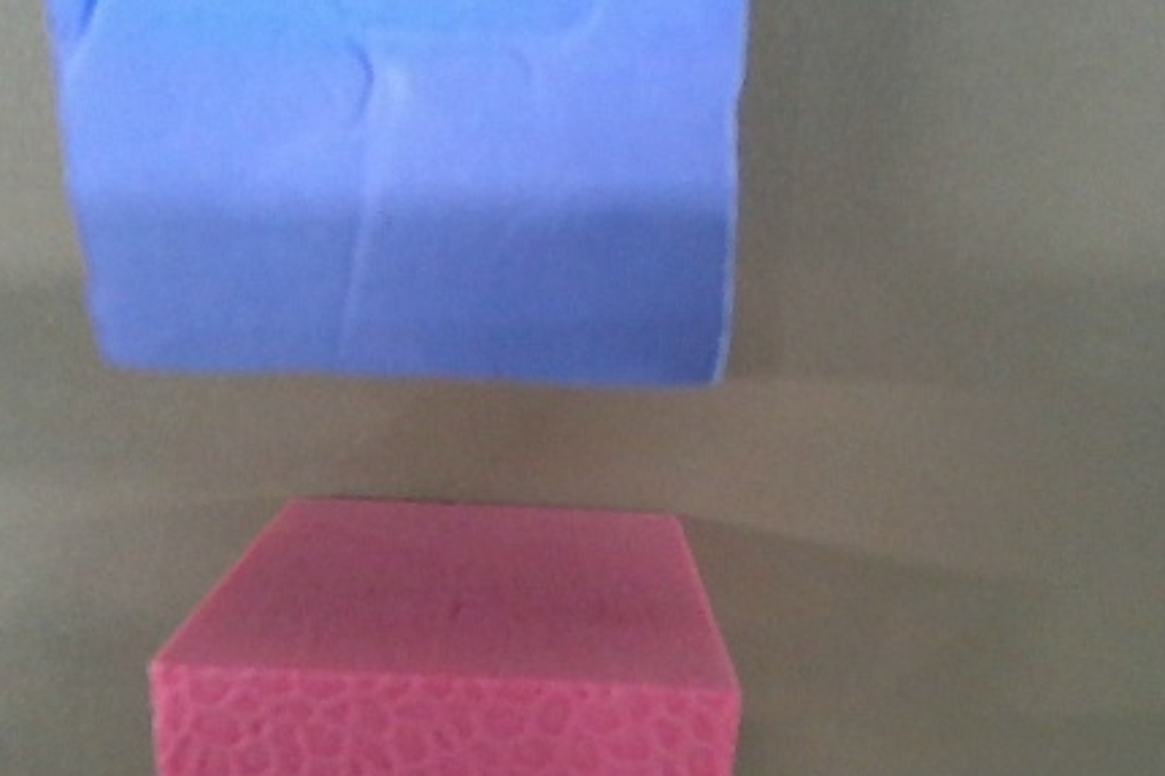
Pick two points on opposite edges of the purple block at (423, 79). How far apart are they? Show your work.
True size: about 6.1 cm
Edges: (55, 79), (741, 79)
Size in the image = 741 - 55 = 686 px
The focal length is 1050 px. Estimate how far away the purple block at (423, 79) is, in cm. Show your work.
Distance from the camera = focal length * true size / size in the image = 1050 * 6.1 / 686 = 9.3 cm
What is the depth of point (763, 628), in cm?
16.4
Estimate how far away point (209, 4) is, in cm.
9.1
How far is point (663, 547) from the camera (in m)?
0.14
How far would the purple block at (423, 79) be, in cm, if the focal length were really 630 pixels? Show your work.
Distance from the camera = focal length * true size / size in the image = 630 * 6.1 / 686 = 5.6 cm
